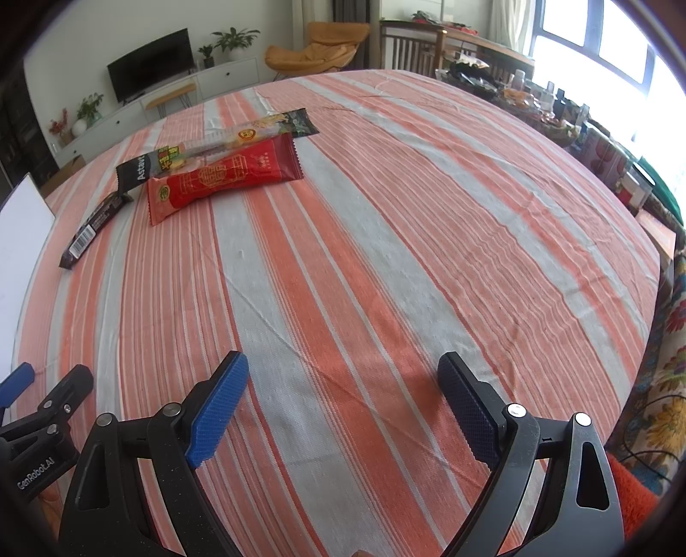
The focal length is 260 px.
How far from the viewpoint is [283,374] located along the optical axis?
117mm

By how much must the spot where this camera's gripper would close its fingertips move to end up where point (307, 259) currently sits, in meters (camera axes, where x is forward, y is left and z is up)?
(0.026, 0.020, 0.050)

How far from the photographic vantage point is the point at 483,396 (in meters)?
0.075

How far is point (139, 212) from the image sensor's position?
0.647ft

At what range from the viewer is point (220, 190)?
202 mm

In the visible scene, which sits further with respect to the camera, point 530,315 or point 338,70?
point 338,70

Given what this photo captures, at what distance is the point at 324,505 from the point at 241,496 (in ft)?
0.123

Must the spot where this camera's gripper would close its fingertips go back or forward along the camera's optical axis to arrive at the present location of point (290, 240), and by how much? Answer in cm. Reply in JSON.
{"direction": "forward", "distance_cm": 3.5}

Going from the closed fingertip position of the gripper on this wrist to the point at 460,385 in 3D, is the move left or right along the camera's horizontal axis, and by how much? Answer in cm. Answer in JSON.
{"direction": "right", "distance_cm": 4.5}

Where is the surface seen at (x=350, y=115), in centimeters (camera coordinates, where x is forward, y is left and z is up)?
(28.9, -1.5, 21.4)

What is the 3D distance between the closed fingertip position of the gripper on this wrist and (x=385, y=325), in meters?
0.027

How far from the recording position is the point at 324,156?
22.5cm

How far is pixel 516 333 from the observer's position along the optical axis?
4.82 inches

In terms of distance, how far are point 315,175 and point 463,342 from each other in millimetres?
168

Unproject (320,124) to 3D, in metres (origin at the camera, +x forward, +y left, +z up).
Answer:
(0.273, 0.022, 0.189)

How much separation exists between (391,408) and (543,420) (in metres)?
0.067

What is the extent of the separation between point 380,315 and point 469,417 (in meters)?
0.069

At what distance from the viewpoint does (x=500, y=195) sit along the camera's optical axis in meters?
0.193

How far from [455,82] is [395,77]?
280mm

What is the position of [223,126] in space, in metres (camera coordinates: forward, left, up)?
(0.295, 0.160, 0.217)

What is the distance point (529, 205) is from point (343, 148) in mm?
185

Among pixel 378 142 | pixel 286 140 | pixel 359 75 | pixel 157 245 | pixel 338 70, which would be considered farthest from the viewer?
pixel 338 70

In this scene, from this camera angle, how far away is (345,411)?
10.7cm

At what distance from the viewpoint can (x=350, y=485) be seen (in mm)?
88

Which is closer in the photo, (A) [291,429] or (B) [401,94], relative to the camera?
(A) [291,429]

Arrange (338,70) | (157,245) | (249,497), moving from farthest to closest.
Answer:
1. (338,70)
2. (157,245)
3. (249,497)

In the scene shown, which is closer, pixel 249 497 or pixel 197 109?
pixel 249 497
